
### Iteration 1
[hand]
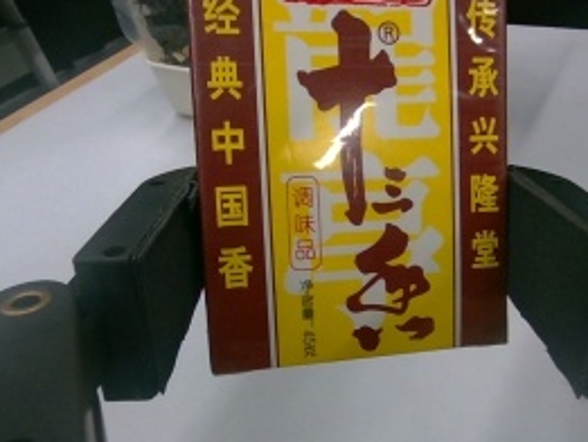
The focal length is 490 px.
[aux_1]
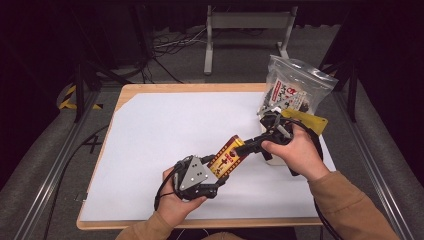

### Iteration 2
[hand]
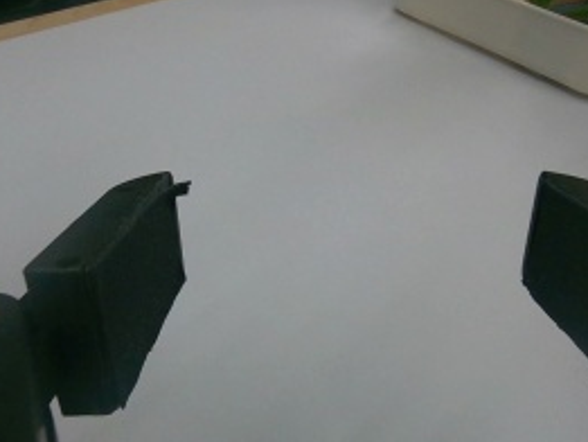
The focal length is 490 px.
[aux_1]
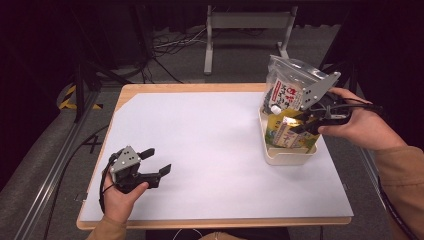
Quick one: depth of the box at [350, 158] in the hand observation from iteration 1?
Seen from the camera, the box at [350, 158] in the hand observation from iteration 1 lies at a depth of 3.6 in.
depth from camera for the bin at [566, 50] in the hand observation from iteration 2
The depth of the bin at [566, 50] in the hand observation from iteration 2 is 13.6 in.
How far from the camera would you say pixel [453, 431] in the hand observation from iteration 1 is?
The z-distance from the camera to pixel [453, 431] in the hand observation from iteration 1 is 7.1 in.
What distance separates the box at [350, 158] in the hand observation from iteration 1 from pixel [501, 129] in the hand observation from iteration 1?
The distance from the box at [350, 158] in the hand observation from iteration 1 to pixel [501, 129] in the hand observation from iteration 1 is 1.2 in.
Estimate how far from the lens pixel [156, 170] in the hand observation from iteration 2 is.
The picture puts pixel [156, 170] in the hand observation from iteration 2 at a depth of 11.1 in.
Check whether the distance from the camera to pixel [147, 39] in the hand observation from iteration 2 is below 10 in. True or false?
false
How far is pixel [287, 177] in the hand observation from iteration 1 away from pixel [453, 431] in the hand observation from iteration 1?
Pixel [287, 177] in the hand observation from iteration 1 and pixel [453, 431] in the hand observation from iteration 1 are 5.5 in apart.
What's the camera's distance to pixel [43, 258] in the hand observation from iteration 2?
The z-distance from the camera to pixel [43, 258] in the hand observation from iteration 2 is 3.0 in.
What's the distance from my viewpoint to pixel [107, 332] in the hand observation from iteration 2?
The distance between the lens and pixel [107, 332] in the hand observation from iteration 2 is 3.0 in.
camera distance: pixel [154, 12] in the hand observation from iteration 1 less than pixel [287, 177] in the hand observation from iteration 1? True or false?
false
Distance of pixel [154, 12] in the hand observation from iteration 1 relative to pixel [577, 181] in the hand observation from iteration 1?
The distance separating pixel [577, 181] in the hand observation from iteration 1 and pixel [154, 12] in the hand observation from iteration 1 is roughly 11.8 in.
